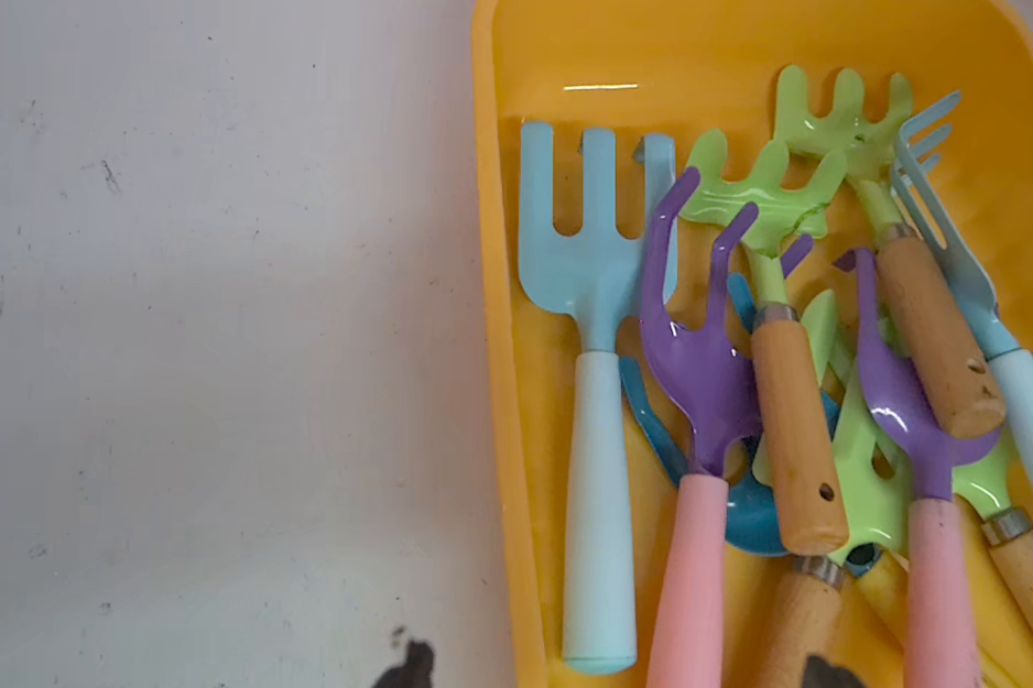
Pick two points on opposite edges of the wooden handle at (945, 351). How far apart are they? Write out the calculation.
Real span ≈ 8.3 cm
Edge pixels: (895, 235), (982, 435)
Span in pixels = √((982 − 895)² + (435 − 235)²) = 218 px
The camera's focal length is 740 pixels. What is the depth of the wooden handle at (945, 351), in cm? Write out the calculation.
Depth = focal length × real span / span in pixels = 740 × 8.3 / 218 = 28.2 cm
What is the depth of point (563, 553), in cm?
26.7
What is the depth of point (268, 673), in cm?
24.0
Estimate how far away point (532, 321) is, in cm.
30.3
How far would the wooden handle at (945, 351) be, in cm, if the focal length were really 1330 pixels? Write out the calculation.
Depth = focal length × real span / span in pixels = 1330 × 8.3 / 218 = 50.6 cm
